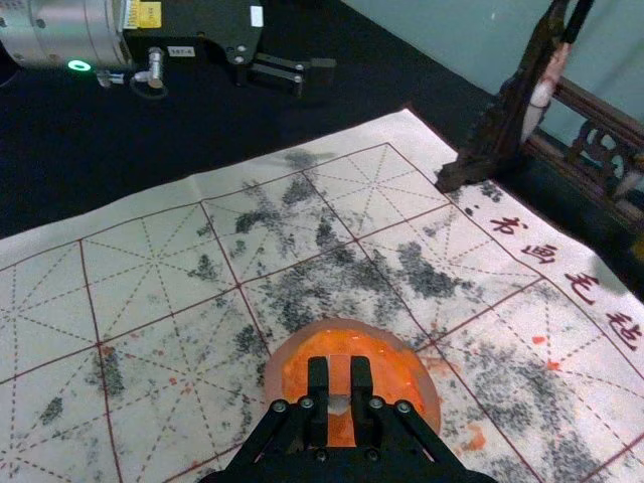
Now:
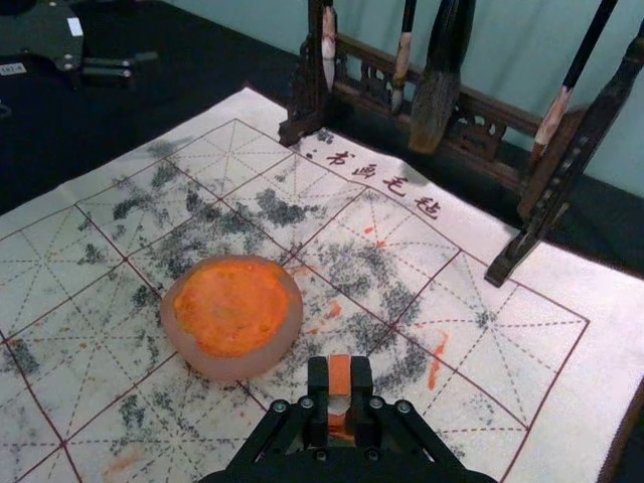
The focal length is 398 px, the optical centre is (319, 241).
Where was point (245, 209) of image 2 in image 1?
[382, 261]
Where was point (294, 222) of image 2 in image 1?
[439, 297]
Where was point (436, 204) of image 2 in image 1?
[635, 328]
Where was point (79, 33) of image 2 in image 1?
[259, 25]
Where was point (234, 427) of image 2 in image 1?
out of view
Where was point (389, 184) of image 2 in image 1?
[574, 282]
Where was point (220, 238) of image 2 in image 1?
[348, 292]
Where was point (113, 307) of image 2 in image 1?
[213, 342]
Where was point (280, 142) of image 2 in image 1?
[435, 185]
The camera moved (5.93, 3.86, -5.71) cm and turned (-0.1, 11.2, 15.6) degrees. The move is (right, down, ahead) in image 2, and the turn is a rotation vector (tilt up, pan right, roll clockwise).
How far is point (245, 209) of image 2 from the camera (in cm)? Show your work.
Same point in image 1: (382, 261)
Lens distortion: small
Without the rotation = (382, 261) rotated by (0.1, -11.2, -15.6) degrees = (308, 253)
Parallax in x = 308 - 245 = 63 px
Pixels from centre = 308 - 319 = -11 px
Depth = (focal length * move right - pixels from centre * move ahead) / parallax = (398 * 5.93 - (-11) * (-5.71)) / 63 = (2360.14 - 62.81) / 63 = 2297.33 / 63 = 36.5 cm
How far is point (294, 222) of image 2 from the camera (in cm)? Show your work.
Same point in image 1: (439, 297)
Lens distortion: small
Without the rotation = (439, 297) rotated by (0.1, -11.2, -15.6) degrees = (369, 271)
Parallax in x = 369 - 294 = 75 px
Pixels from centre = 369 - 319 = 50 px
Depth = (focal length * move right - pixels from centre * move ahead) / parallax = (398 * 5.93 - 50 * (-5.71)) / 75 = (2360.14 - (-285.5)) / 75 = 2645.64 / 75 = 35.3 cm
